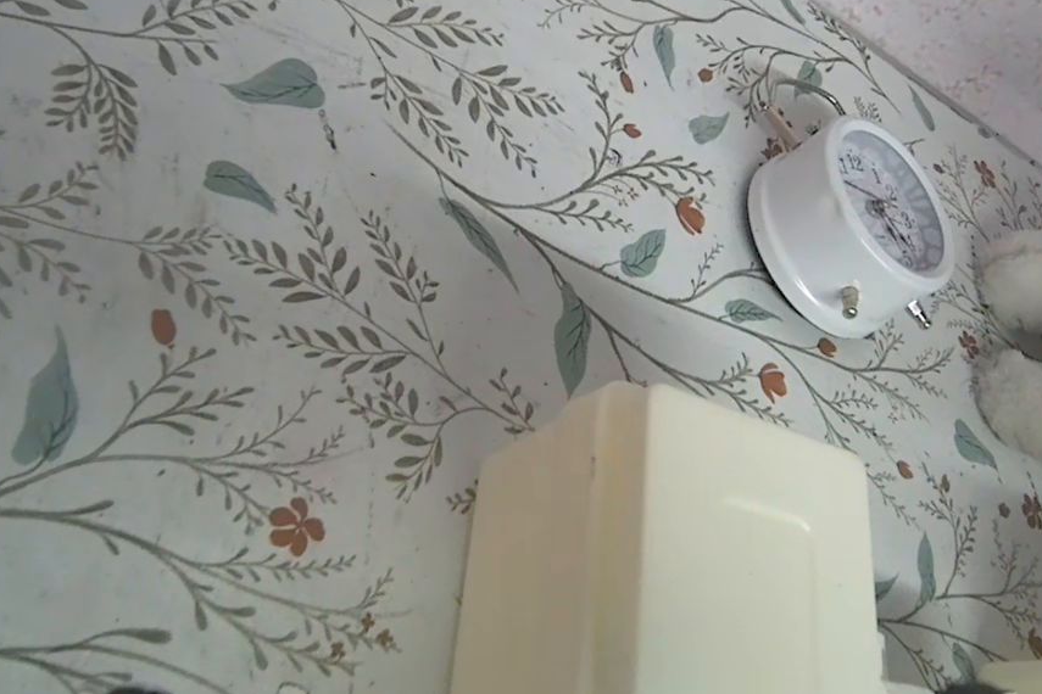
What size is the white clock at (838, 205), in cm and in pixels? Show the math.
True span ≈ 8.2 cm
Opposite edges: (805, 139), (893, 314)
Span in the image = √((893 - 805)² + (314 - 139)²) = 196 px
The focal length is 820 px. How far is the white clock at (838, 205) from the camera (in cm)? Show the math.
Depth = focal length × true span / span in the image = 820 × 8.2 / 196 = 34.3 cm
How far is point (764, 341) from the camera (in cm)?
36.0
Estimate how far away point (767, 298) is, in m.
0.370
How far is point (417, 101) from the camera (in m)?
0.308
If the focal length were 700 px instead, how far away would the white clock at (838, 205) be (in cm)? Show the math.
Depth = focal length × true span / span in the image = 700 × 8.2 / 196 = 29.3 cm
